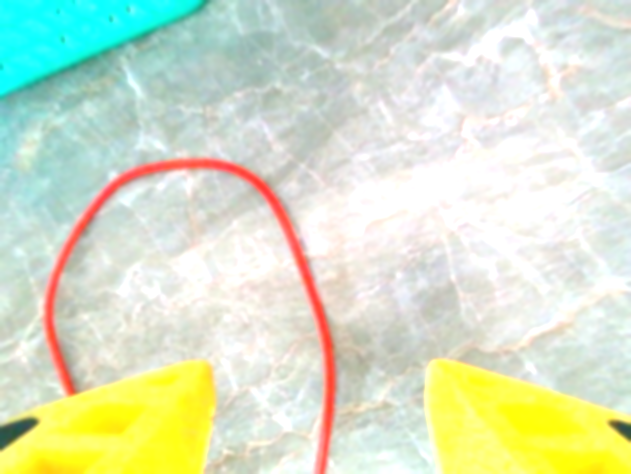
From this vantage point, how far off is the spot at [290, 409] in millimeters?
The z-distance from the camera to the spot at [290, 409] is 135 millimeters.

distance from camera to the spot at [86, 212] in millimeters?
The distance between the lens and the spot at [86, 212] is 165 millimeters.

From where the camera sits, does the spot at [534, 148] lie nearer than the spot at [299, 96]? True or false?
True

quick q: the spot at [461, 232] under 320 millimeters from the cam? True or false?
True

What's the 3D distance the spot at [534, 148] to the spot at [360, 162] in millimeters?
The distance of the spot at [534, 148] from the spot at [360, 162] is about 57 millimeters.

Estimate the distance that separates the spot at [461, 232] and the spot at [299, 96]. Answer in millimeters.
The spot at [461, 232] and the spot at [299, 96] are 78 millimeters apart.

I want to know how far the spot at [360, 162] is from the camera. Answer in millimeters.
The depth of the spot at [360, 162] is 139 millimeters.

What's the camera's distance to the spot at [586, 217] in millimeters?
The spot at [586, 217] is at a depth of 120 millimeters.

